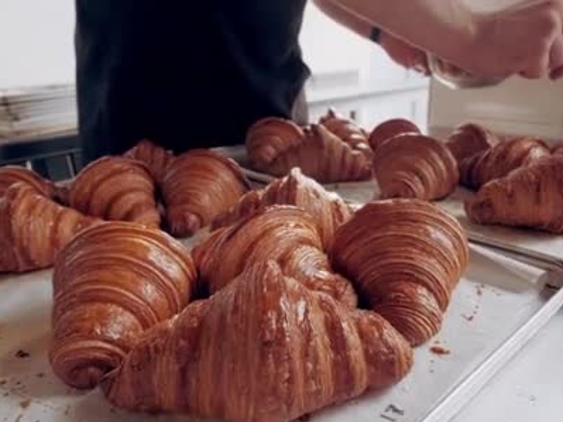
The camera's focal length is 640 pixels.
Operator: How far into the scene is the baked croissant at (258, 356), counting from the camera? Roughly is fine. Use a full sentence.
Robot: Relative to the camera, the baked croissant at (258, 356) sits at a depth of 31 centimeters.
